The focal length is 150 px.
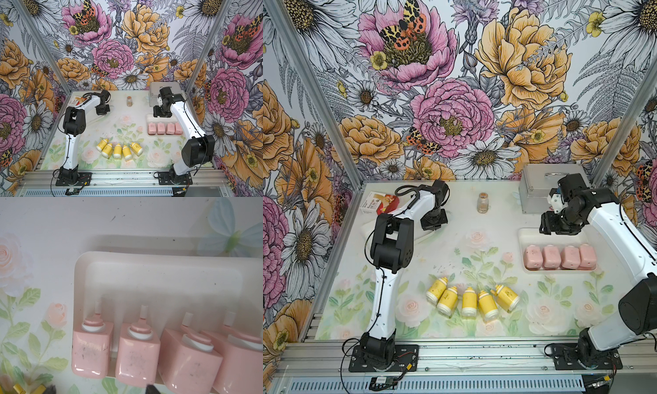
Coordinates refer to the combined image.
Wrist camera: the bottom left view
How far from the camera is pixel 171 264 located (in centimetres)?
26.6

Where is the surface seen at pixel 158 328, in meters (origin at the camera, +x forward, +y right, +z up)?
(0.275, 0.045, -0.056)

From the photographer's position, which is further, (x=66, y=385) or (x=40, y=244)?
(x=66, y=385)

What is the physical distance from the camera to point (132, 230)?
26.4cm

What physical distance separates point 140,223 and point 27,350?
31.7cm

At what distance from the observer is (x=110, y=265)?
26.3 cm

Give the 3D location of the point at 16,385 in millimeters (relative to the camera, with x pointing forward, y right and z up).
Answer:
(248, -232, -171)

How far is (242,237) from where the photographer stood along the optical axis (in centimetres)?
27.6

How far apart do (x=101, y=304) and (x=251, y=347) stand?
8.26 inches

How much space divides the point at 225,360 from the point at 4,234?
0.405m

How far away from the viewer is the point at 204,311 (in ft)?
0.913

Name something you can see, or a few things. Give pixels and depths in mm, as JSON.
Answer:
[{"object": "white storage box", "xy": [167, 279], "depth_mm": 271}]

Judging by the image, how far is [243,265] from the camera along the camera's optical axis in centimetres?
26.0

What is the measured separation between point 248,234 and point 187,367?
8.40 inches

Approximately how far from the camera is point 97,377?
19.6 centimetres

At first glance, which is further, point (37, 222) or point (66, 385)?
point (66, 385)

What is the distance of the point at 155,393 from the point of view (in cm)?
8.4
